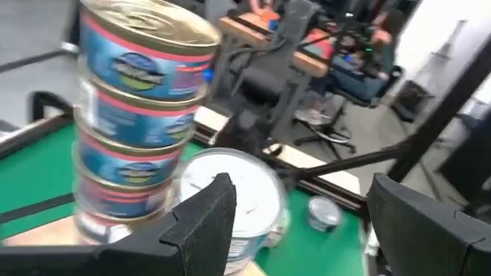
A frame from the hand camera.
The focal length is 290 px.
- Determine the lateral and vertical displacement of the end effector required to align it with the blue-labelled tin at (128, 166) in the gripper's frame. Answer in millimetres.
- Left by 118 millimetres, down by 35 millimetres.
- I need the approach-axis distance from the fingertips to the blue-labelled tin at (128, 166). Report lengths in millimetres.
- About 94 millimetres.
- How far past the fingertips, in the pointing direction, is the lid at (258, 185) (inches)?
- About 4.4 inches.
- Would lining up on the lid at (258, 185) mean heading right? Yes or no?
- No.
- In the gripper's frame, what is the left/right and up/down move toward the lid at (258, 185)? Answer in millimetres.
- Left by 23 millimetres, down by 60 millimetres.
